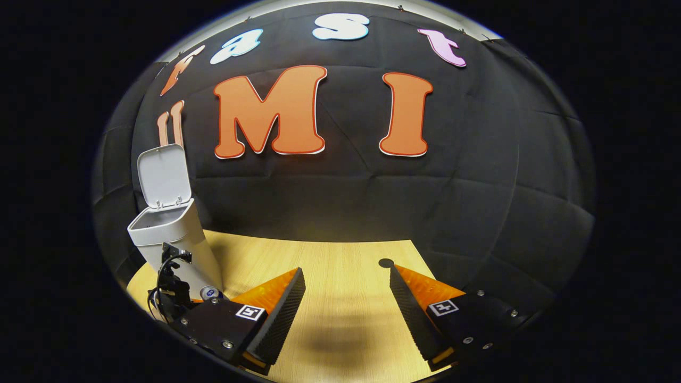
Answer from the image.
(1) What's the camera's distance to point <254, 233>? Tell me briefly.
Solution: Point <254, 233> lies at roughly 572 millimetres from the camera.
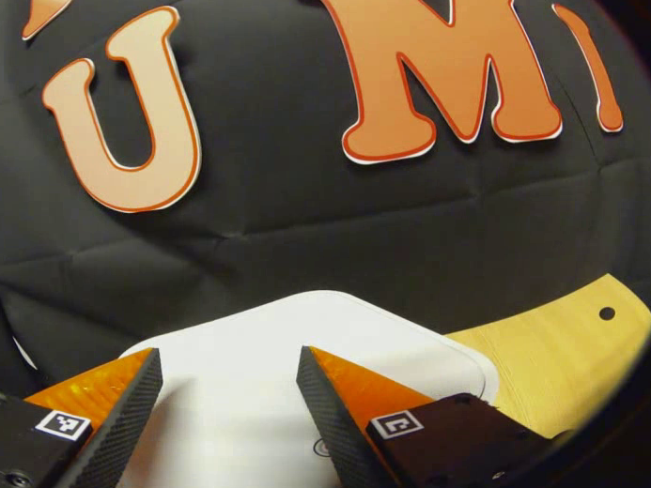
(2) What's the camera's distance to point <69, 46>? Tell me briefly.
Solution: Point <69, 46> lies at roughly 219 millimetres from the camera.
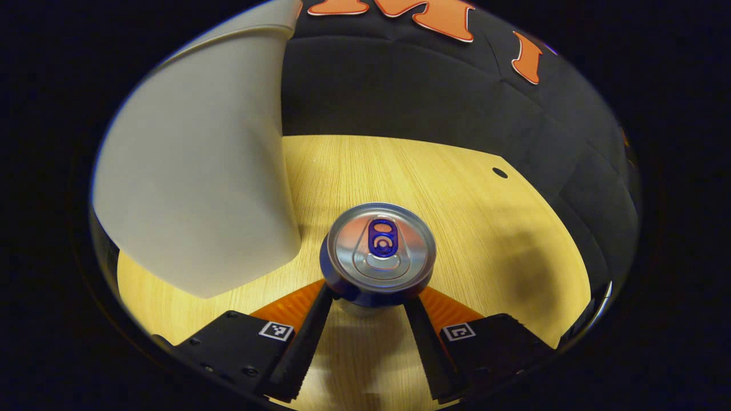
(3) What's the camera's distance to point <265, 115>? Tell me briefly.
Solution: Point <265, 115> lies at roughly 98 millimetres from the camera.
